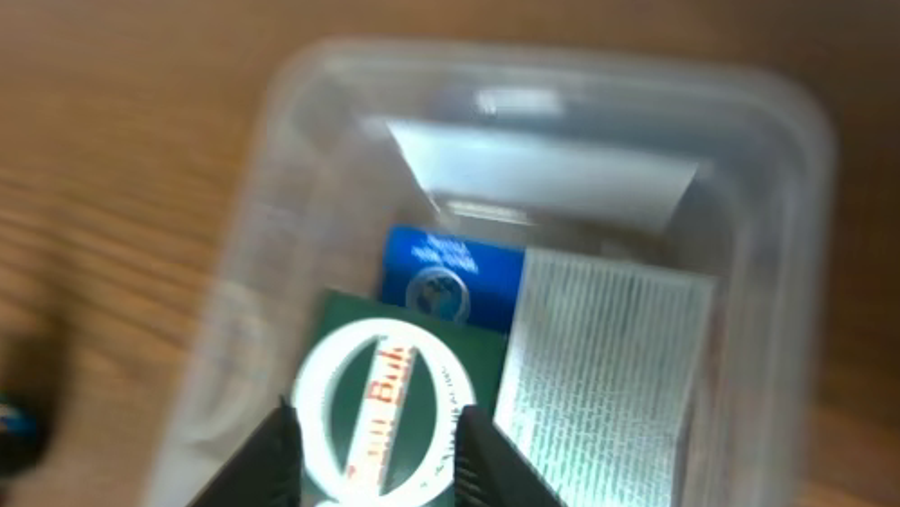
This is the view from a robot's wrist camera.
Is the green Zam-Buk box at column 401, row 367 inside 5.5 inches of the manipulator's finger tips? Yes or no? Yes.
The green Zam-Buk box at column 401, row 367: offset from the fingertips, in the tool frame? Right by 0.3 inches, down by 1.5 inches, forward by 2.8 inches.
